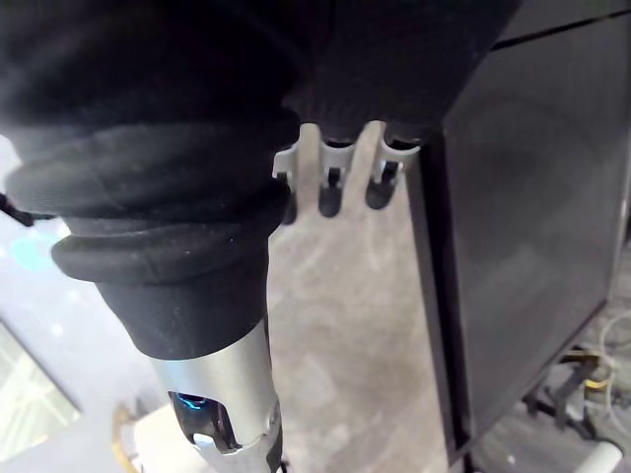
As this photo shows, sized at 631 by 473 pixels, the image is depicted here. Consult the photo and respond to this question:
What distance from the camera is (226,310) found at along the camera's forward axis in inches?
2.69

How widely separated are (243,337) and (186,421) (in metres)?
0.032

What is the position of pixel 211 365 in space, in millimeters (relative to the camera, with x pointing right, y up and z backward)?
(-24, -29, -73)

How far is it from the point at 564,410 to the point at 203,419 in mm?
1187

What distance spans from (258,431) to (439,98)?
0.347ft

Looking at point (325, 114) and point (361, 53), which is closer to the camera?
point (361, 53)

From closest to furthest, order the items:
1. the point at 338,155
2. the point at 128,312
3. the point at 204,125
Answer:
the point at 204,125 → the point at 128,312 → the point at 338,155

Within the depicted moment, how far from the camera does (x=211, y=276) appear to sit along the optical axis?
0.062 meters

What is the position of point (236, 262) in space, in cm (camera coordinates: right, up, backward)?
(-1.5, -0.3, -6.3)

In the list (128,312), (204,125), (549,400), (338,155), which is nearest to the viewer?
(204,125)

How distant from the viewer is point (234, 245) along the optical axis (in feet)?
0.196

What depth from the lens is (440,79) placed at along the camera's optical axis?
7.1 cm

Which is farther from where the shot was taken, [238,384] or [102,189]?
[238,384]

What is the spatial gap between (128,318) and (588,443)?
1.362 metres

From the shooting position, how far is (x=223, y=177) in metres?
0.051

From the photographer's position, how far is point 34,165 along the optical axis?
47 millimetres

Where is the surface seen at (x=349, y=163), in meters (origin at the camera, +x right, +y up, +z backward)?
(0.022, 0.046, -0.162)

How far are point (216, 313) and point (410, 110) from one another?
0.073m

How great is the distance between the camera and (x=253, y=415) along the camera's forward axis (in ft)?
0.282

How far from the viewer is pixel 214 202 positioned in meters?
0.054

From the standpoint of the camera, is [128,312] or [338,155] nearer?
[128,312]

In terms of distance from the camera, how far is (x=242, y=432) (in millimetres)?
86

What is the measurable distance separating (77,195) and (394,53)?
2.52 inches
